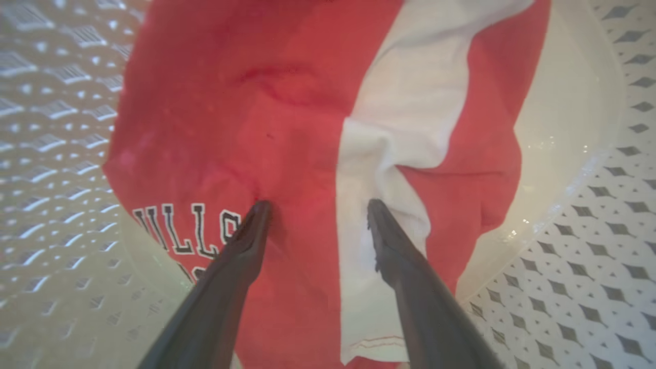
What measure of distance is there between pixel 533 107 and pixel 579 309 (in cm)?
9.2

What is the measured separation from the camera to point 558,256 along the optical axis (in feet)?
0.389

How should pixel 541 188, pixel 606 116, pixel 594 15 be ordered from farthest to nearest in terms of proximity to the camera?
pixel 541 188 → pixel 606 116 → pixel 594 15

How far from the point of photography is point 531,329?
113mm

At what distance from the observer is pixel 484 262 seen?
0.138 metres

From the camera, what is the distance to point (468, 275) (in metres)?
0.140

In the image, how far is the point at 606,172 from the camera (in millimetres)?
110

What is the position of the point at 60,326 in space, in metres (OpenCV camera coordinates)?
(-0.114, 0.064, 0.099)

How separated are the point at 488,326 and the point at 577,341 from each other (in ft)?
0.121

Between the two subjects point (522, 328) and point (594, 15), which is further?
point (522, 328)

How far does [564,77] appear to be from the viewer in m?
0.104

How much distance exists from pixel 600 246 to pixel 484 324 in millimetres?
66

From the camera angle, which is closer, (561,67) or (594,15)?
(594,15)

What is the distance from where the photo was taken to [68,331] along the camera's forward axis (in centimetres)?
10.2

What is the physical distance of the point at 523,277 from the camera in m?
0.126

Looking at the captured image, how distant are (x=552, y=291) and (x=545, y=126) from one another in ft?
0.258

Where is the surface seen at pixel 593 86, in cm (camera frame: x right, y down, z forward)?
(11.2, -3.8, 9.9)

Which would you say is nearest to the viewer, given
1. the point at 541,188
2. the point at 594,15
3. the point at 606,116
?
the point at 594,15

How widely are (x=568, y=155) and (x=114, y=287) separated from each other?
234 millimetres

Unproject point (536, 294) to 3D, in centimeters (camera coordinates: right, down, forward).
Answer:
(10.3, 5.8, 11.8)

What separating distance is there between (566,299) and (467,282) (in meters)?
0.044

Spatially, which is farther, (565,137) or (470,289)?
(470,289)

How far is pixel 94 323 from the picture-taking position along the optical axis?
4.40 inches
